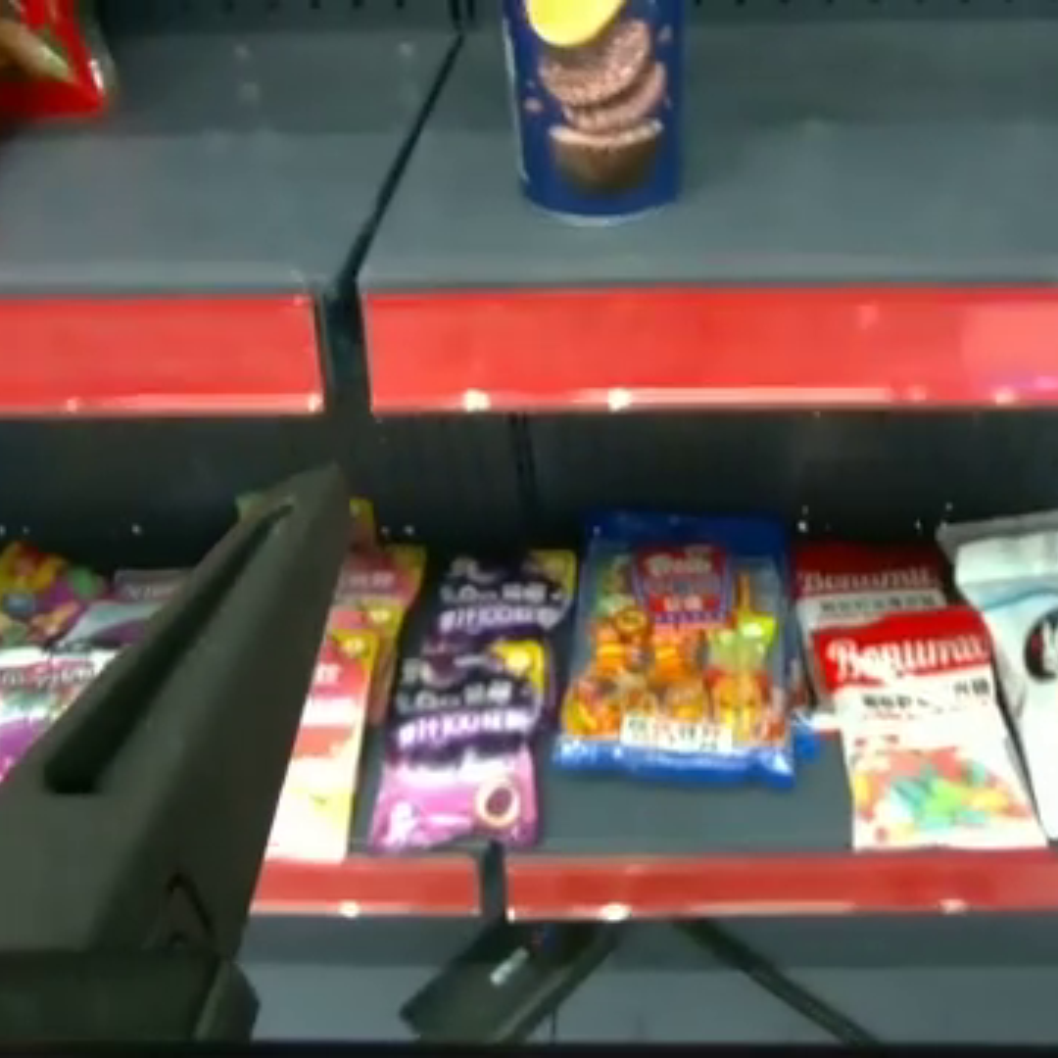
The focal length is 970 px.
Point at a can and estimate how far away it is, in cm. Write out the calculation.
Location: (592, 48)
Edge pixels: (512, 110), (680, 110)
Size in pixels = 680 - 512 = 168 px
Real size ≈ 6.0 cm
Distance = focal length * real size / size in pixels = 970 * 6.0 / 168 = 34.6 cm
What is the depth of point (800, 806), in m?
0.637
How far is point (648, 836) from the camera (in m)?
0.626
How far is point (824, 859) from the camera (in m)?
0.620
